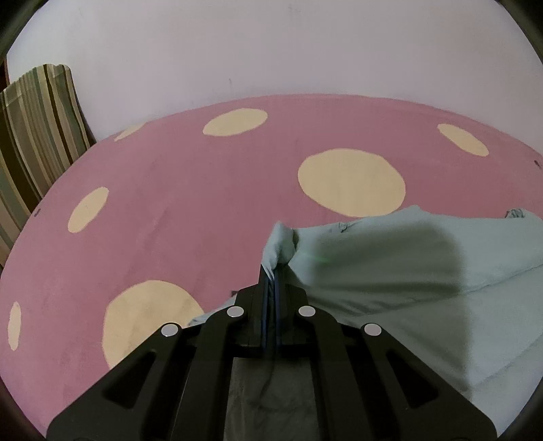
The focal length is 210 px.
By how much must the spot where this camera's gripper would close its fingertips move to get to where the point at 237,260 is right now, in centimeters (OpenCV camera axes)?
(-2.7, -0.6, 2.2)

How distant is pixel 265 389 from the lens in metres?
0.091

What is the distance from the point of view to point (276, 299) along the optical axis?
0.089 meters

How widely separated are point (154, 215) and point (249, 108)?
282mm

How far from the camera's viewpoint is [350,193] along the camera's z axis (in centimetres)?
18.1

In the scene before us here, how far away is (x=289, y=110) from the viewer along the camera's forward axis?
0.329m

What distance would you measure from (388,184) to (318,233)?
0.099 m

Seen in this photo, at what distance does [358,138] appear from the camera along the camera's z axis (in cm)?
24.4

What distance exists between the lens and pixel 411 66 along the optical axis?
0.281 m

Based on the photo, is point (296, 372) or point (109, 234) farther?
point (109, 234)

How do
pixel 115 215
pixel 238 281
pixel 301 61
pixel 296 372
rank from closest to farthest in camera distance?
pixel 296 372
pixel 238 281
pixel 115 215
pixel 301 61

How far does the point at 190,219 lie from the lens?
0.612ft

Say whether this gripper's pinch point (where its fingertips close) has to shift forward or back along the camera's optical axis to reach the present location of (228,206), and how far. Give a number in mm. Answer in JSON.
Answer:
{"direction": "forward", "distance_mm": 60}

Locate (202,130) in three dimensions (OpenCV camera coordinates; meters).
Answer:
(-0.122, -0.157, 0.325)

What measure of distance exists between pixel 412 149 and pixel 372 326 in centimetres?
25.1

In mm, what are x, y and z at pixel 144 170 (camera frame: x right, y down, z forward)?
(-196, -77, 270)

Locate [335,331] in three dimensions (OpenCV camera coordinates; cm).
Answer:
(2.2, 3.9, 6.4)

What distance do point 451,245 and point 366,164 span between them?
0.409ft

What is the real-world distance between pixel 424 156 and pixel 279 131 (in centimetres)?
20.2

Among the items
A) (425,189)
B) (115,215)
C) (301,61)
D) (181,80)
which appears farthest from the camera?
(181,80)

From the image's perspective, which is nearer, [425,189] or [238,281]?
[238,281]

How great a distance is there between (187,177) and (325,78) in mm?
352

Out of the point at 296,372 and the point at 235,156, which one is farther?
the point at 235,156

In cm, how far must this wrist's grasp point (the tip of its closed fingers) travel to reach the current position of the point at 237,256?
3.6

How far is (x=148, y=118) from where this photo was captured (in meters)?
0.484

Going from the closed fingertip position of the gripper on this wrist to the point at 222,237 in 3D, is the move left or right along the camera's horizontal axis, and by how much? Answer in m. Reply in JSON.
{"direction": "left", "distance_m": 0.041}

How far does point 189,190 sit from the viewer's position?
0.217 meters
